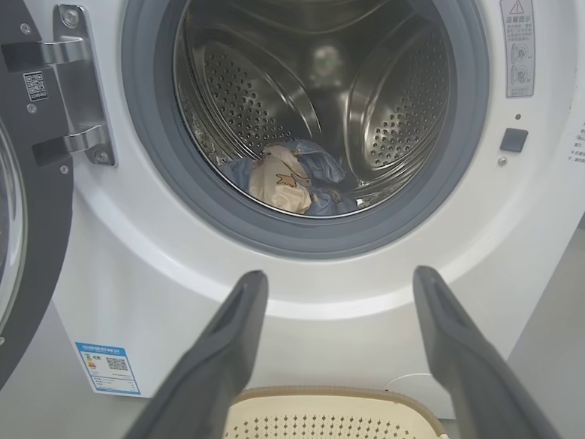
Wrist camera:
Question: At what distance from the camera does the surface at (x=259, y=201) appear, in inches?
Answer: 18.5 in

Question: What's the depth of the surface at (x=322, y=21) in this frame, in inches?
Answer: 21.3 in

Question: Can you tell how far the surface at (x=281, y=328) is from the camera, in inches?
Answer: 17.6 in

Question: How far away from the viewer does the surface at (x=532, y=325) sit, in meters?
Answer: 0.698 m

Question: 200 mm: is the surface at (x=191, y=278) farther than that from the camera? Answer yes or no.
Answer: yes

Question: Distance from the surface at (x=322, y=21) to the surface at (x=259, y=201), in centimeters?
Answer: 29.5 cm

